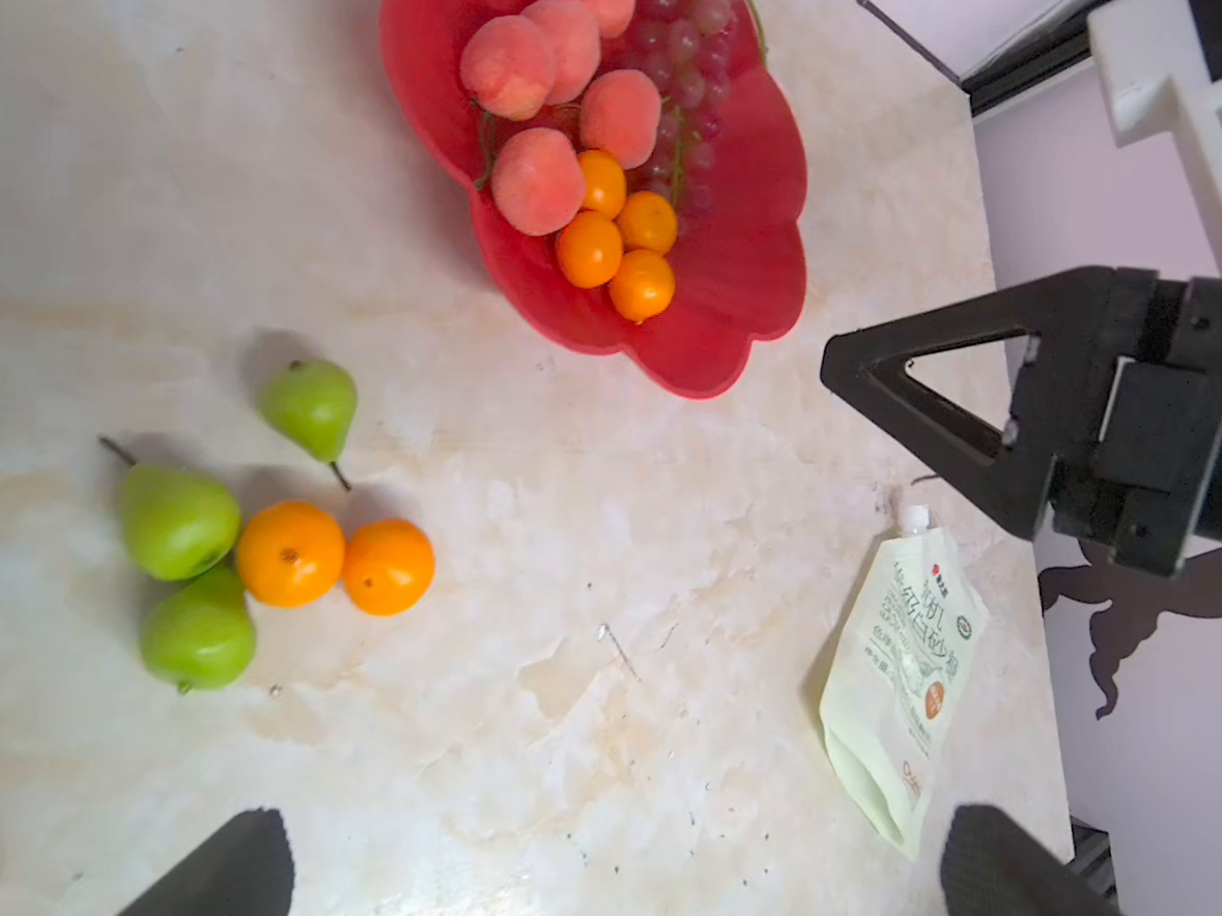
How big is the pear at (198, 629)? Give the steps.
Real size ≈ 3.0 cm
Edge pixels: (174, 592), (231, 681)
Size in pixels = √((231 - 174)² + (681 - 592)²) = 106 px
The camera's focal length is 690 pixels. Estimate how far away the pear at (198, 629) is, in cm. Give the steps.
Distance = focal length · real size / size in pixels = 690 · 3.0 / 106 = 19.5 cm
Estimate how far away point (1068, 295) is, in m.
0.178
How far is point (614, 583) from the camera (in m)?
0.338
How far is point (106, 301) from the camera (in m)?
0.224
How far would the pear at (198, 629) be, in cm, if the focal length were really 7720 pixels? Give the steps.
Distance = focal length · real size / size in pixels = 7720 · 3.0 / 106 = 218.5 cm
